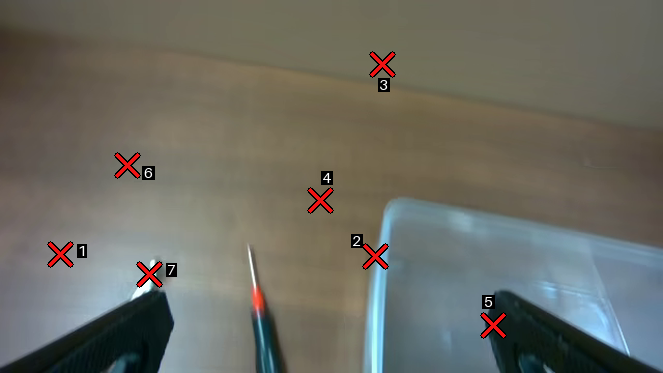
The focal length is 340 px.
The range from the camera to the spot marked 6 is 42 centimeters.
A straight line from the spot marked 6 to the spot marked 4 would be 24 centimeters long.
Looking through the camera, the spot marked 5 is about 9 centimeters away.
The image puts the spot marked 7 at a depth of 34 centimeters.
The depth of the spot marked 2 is 39 centimeters.
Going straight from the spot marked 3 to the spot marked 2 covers 32 centimeters.
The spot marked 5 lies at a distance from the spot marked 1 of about 41 centimeters.
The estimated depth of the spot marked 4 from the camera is 43 centimeters.
